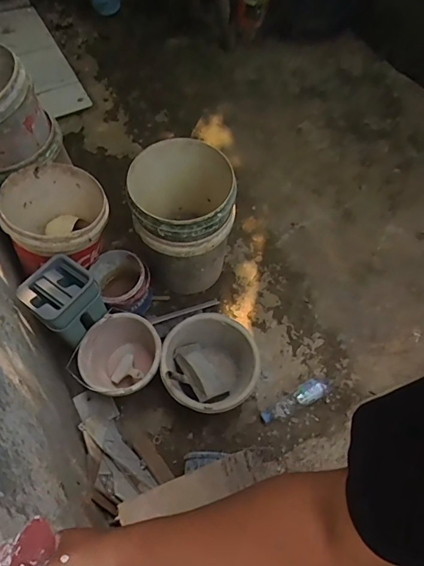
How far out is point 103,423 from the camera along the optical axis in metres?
1.31

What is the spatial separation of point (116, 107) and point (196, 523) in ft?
7.04

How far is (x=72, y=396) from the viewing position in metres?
1.37

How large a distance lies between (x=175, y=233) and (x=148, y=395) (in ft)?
1.87

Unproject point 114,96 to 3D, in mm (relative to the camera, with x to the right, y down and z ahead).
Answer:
(-517, -991, 2188)

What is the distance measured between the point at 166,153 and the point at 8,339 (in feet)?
2.35

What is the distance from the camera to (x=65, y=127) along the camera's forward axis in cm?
205.5

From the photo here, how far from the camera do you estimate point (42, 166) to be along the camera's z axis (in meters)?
1.37

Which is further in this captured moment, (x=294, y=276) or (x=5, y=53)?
(x=294, y=276)

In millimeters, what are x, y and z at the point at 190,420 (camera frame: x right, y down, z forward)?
(-73, 458, 1372)

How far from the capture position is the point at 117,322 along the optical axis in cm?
141.2

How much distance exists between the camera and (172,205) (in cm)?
154.3

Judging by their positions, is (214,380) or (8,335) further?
(214,380)

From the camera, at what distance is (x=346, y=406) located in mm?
1412

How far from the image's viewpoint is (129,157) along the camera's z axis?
1.92 m

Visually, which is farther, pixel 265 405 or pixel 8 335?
pixel 265 405

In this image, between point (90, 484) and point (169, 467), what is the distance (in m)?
0.31

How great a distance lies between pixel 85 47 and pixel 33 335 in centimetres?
183.0

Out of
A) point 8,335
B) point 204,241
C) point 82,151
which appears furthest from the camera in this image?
point 82,151

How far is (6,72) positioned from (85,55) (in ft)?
3.64

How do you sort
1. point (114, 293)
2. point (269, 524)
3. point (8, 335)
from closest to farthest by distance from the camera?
point (269, 524), point (8, 335), point (114, 293)

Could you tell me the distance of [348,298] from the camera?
1.66m

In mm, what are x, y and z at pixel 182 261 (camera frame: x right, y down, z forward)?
(-95, -70, 1319)
